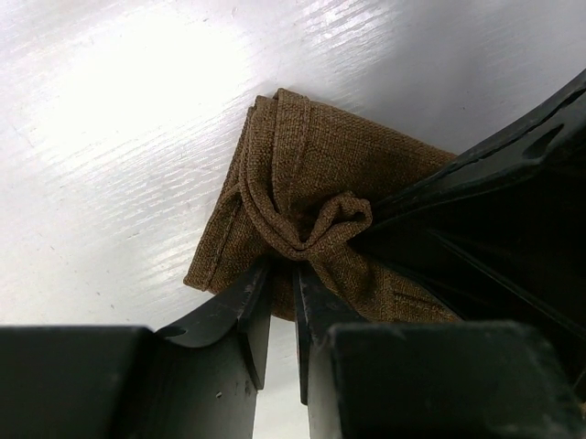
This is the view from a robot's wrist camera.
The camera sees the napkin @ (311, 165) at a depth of 12.7 centimetres.
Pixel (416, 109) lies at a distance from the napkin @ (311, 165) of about 4.7 centimetres.
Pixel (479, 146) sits 10.1 centimetres from the camera.
